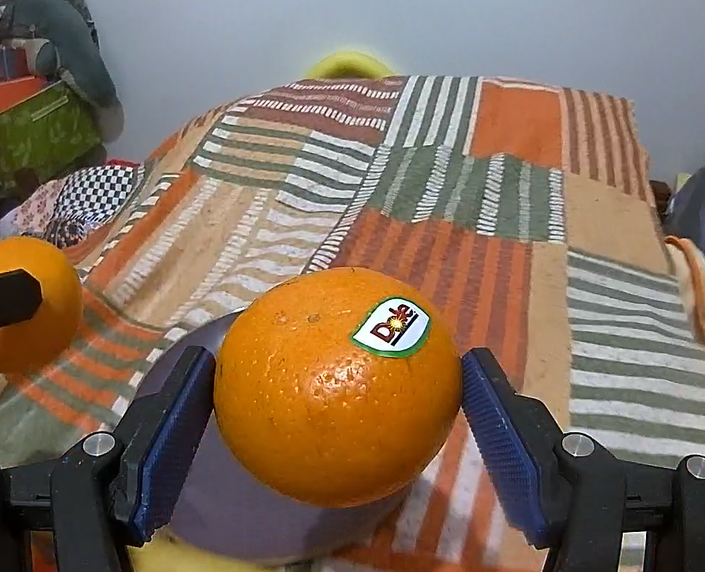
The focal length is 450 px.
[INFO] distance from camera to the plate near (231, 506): 23.4 cm
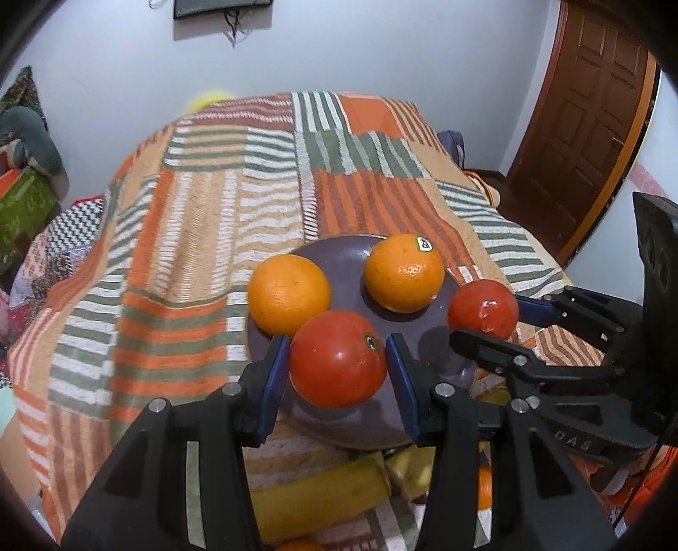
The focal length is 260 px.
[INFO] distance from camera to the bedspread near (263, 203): 29.9 cm
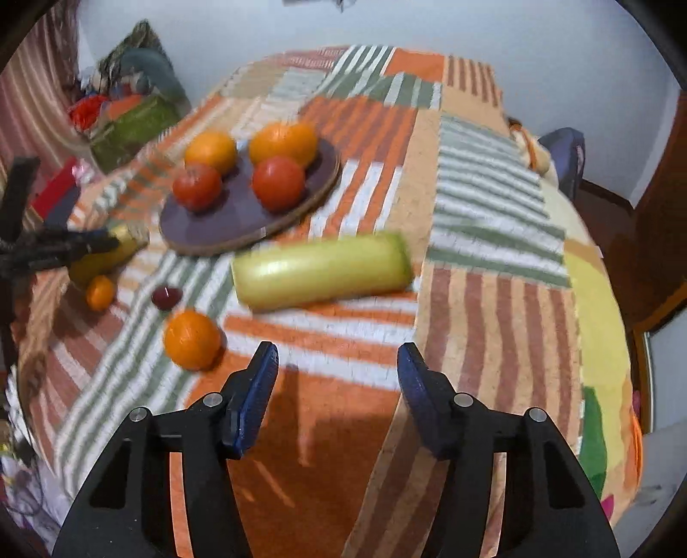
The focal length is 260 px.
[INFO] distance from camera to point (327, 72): 39.3 cm
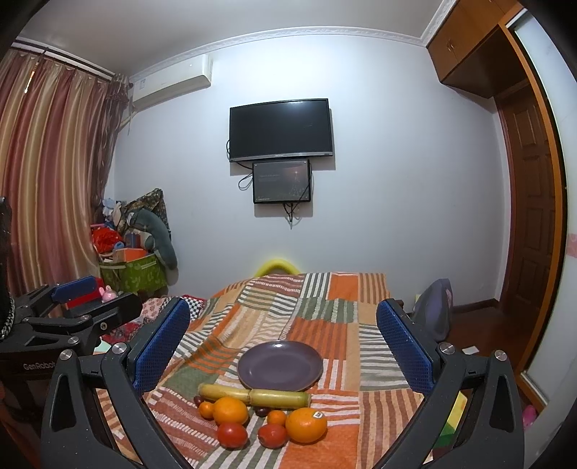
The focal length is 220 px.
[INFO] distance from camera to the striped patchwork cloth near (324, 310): 69.7 cm
